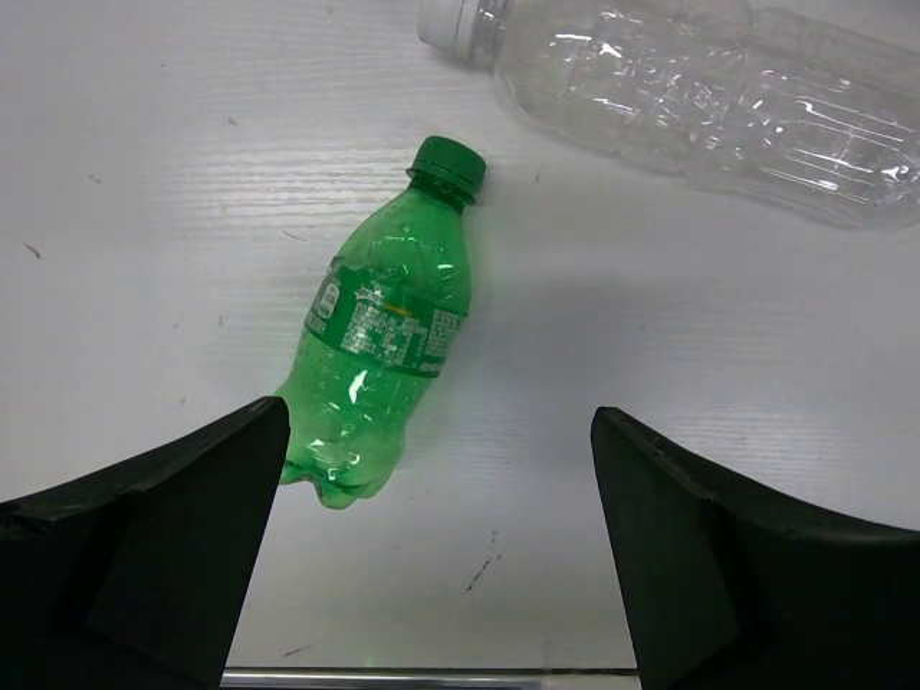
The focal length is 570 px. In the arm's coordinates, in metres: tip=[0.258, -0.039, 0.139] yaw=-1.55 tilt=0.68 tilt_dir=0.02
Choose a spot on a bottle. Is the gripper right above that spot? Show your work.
Bottle: pixel (391, 305)
Where the gripper would land: (446, 348)
Gap right in the picture ≈ -0.021 m
Gap up in the picture ≈ 0.020 m
Picture right, in the arm's axes = (cos(yaw), sin(yaw)) = (cos(-1.55), sin(-1.55)) = (0.021, -1.000)
Picture up, in the arm's axes = (-sin(yaw), cos(yaw)) = (1.000, 0.021)
Move = gap right * picture right + gap up * picture up = -0.021 * (0.021, -1.000) + 0.020 * (1.000, 0.021) = (0.020, 0.021) m
Goal = tip + move = (0.258, -0.039) + (0.020, 0.021) = (0.278, -0.018) m
Distance to move = sqrt(0.020^2 + 0.021^2) = 0.029 m
Lined up (within 0.02 m)? 0.029 >= 0.02, so no
